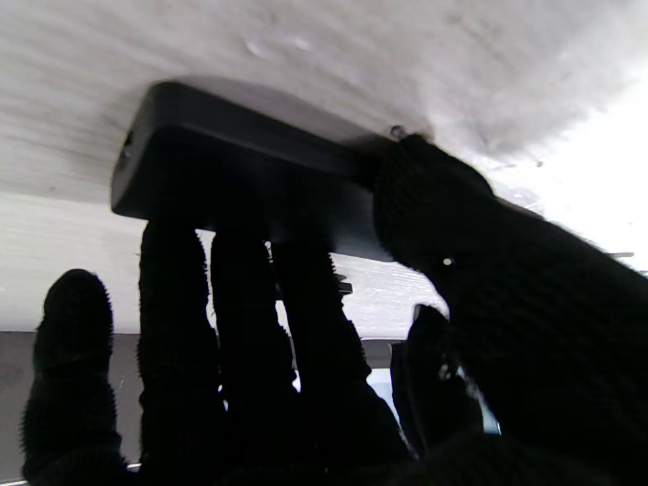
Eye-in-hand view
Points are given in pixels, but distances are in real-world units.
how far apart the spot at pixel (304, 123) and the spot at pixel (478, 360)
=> 52 mm
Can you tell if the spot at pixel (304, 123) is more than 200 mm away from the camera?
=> No
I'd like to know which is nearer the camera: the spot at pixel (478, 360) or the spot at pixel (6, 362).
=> The spot at pixel (478, 360)
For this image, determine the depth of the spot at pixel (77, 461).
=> 74 mm
